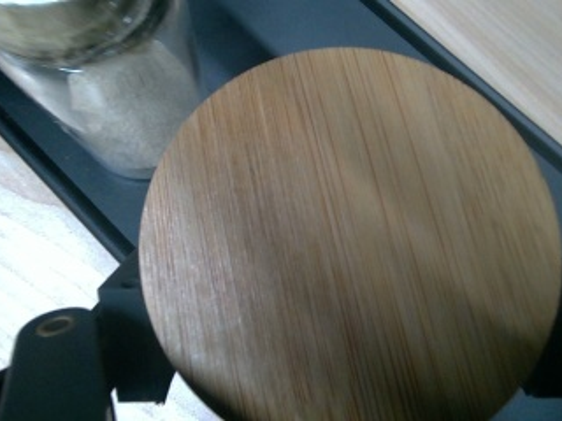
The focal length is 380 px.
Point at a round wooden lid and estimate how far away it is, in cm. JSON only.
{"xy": [350, 242], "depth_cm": 5.7}
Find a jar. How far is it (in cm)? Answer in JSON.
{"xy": [97, 57], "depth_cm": 9.7}
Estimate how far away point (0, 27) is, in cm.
8.4
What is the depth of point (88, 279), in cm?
18.1
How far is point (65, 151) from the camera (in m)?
0.181
